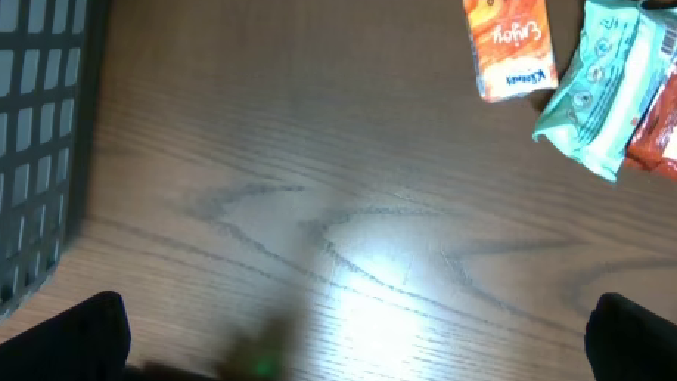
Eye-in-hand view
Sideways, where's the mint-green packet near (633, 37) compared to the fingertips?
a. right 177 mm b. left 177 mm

a. right 177 mm

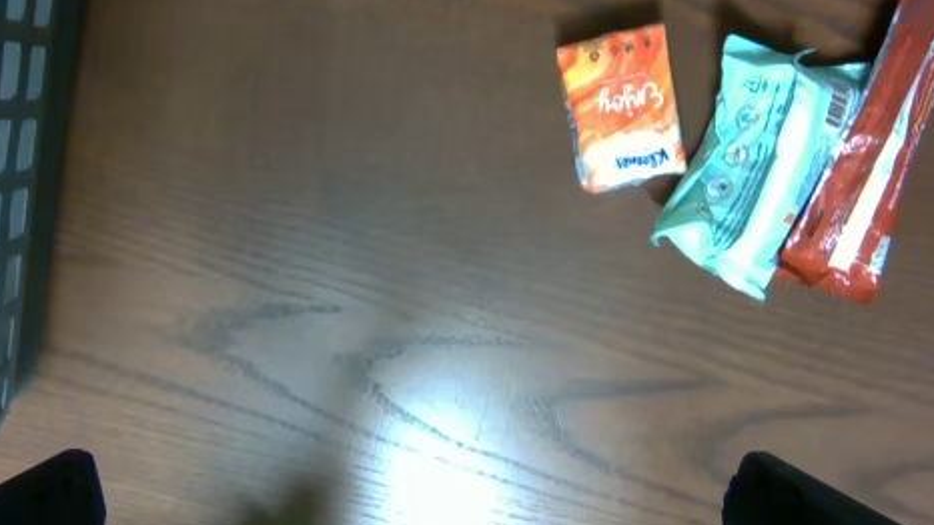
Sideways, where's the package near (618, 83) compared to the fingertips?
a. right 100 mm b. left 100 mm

a. right 100 mm

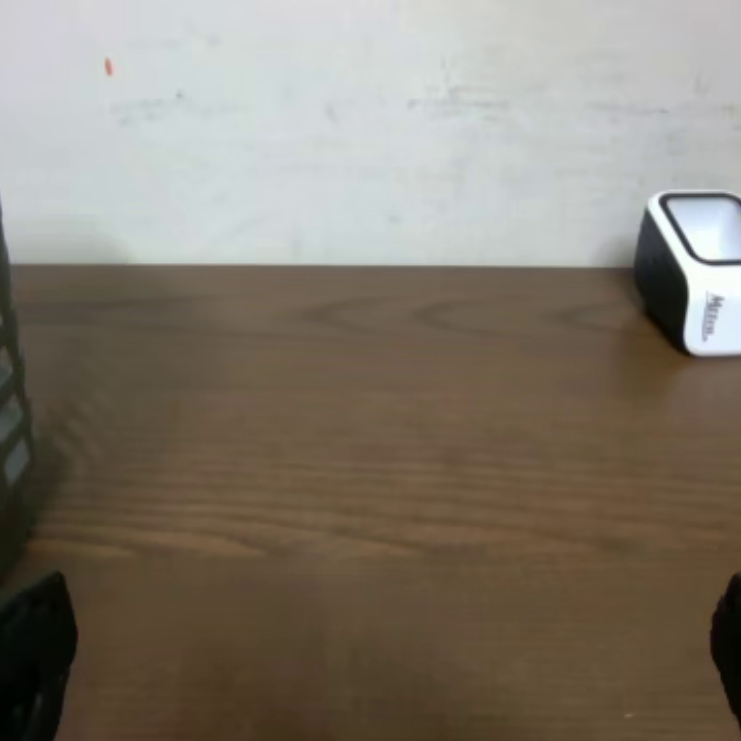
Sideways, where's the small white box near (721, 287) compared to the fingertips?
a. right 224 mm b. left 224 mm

a. right 224 mm

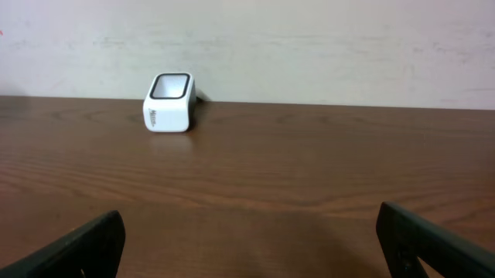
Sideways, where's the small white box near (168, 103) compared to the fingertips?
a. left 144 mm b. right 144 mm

a. left 144 mm

